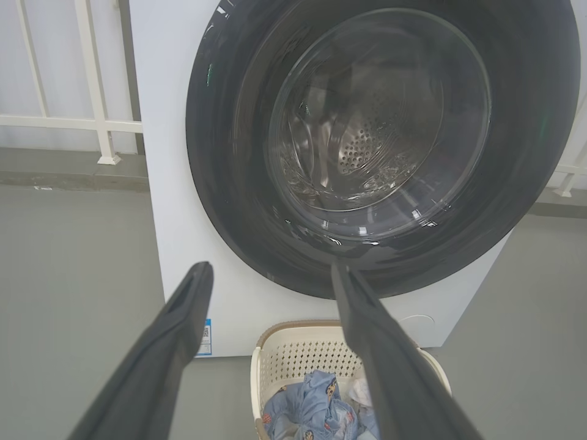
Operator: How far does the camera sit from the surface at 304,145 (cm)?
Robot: 42.6
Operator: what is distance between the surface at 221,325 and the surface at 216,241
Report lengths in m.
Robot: 0.178
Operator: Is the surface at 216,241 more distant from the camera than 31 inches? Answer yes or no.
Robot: no
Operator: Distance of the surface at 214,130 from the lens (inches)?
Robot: 13.0
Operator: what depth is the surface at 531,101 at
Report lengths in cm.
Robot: 36.4
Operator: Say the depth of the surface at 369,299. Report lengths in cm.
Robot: 8.9
